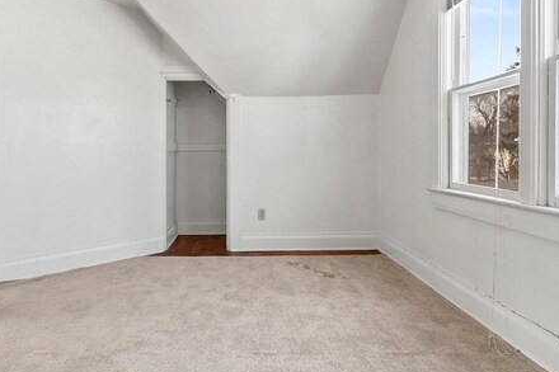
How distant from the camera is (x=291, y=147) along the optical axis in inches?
143

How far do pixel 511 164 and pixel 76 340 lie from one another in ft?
8.02

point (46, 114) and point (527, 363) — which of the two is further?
point (46, 114)

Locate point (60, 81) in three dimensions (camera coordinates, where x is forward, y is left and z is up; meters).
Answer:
(2.71, 1.82, 0.86)

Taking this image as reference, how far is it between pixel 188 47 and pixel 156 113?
2.35 ft

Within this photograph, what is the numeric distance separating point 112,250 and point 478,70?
3107 millimetres

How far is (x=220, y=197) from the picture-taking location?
175 inches

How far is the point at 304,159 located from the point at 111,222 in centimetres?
195

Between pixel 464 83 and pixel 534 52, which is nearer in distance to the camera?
pixel 534 52

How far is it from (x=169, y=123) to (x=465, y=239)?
302 centimetres

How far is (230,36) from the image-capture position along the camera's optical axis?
301cm

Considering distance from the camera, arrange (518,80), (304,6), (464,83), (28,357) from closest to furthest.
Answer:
(28,357) < (518,80) < (464,83) < (304,6)

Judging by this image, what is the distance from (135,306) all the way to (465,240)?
2052 mm

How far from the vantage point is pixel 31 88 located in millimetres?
2570

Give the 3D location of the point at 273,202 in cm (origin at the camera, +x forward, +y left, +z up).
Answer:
(365, 8, -16)

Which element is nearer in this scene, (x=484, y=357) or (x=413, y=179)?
(x=484, y=357)

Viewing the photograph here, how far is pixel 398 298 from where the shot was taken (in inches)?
97.2

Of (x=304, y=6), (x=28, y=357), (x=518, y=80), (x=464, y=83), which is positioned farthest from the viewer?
(x=304, y=6)

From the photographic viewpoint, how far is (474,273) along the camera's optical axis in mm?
2234

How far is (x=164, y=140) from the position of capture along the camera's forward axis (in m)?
3.41

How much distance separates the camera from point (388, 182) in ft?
11.5

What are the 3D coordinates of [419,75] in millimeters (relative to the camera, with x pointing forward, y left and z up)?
(2801, -1049, 849)

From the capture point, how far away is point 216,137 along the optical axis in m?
4.39
